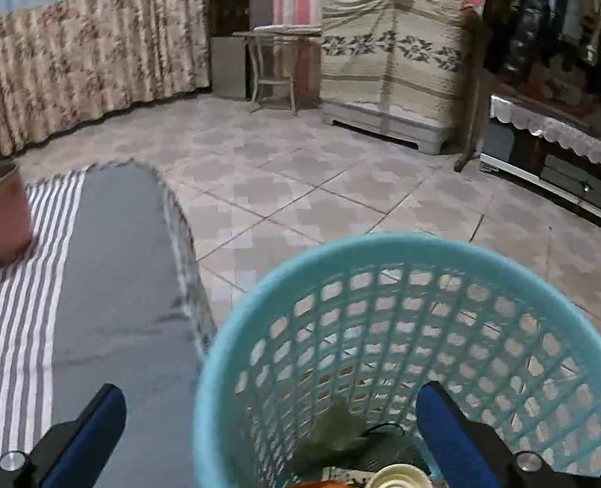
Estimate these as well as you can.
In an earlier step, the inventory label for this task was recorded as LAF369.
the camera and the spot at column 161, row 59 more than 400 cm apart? No
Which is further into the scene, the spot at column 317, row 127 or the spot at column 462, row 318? The spot at column 317, row 127
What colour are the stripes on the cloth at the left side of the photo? The stripes on the cloth are white.
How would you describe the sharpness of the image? Slightly soft and grainy
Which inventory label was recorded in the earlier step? LAF369
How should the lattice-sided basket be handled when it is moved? It should be held securely by the rim and kept upright so that its contents do not spill.
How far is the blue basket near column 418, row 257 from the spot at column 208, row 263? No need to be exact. 84 cm
